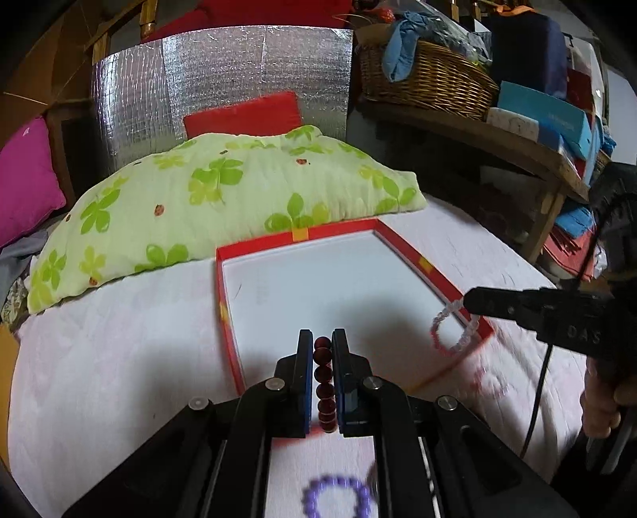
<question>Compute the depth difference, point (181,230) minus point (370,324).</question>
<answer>65 mm</answer>
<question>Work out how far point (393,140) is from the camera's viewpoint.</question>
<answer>968 mm</answer>
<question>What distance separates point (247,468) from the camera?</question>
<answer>43 mm</answer>
